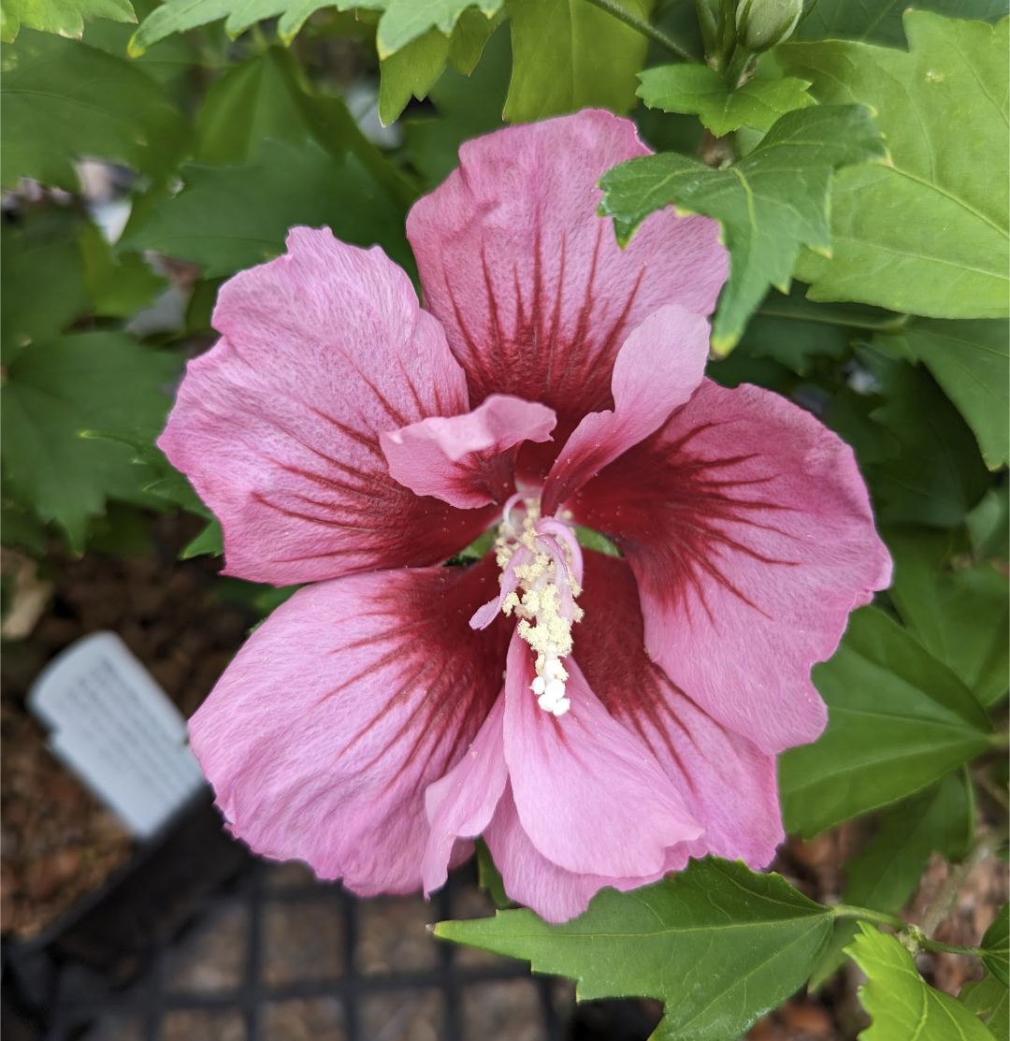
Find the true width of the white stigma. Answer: 1.2 centimeters.
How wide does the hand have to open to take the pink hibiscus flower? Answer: 10.5 centimeters.
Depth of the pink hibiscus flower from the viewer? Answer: 21.3 centimeters.
